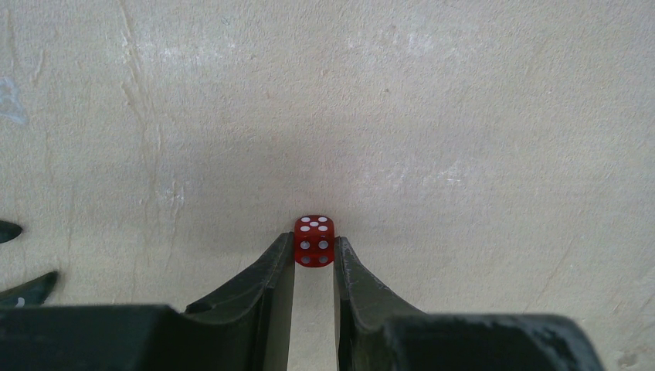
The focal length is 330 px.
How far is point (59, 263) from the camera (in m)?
0.16
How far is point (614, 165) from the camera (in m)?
0.16
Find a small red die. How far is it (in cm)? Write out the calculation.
Position in the image: (314, 226)
Edge pixels: (294, 241), (334, 241)
Apparent size = 334 - 294 = 40 px
Real size ~ 1.7 cm
Depth = focal length * real size / apparent size = 330 * 1.7 / 40 = 14.0 cm
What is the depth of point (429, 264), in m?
0.17
